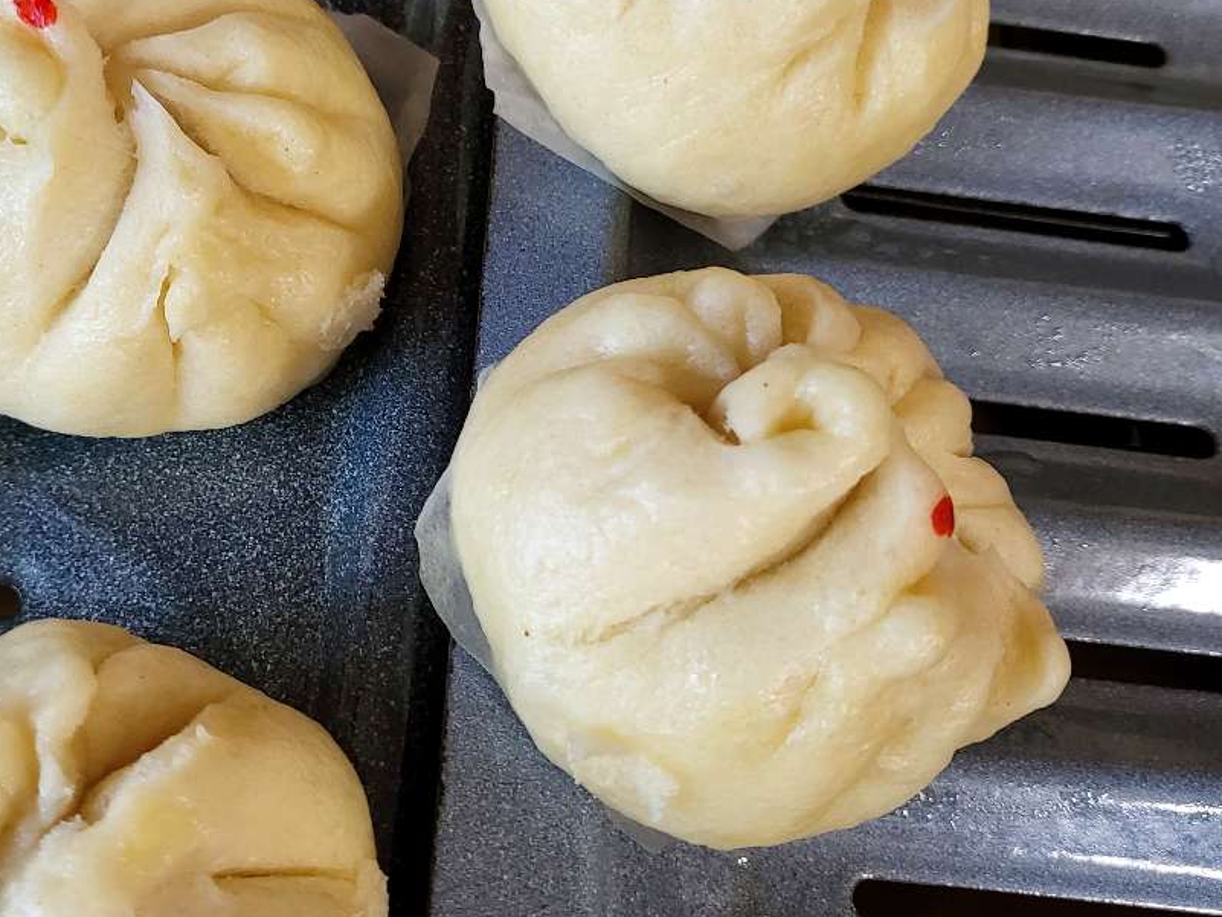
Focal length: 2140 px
(1) distance the steamed bun at <743, 557> and the wax paper liner at <514, 77>
[mm]
Solution: 97 mm
(2) To grasp the steamed bun at <743, 557>, what opening width is needed? [mm]
Solution: Close to 80 mm.
(3) Which is the more faraway one, the steamed bun at <743, 557> or the wax paper liner at <514, 77>?
Solution: The wax paper liner, by depth.
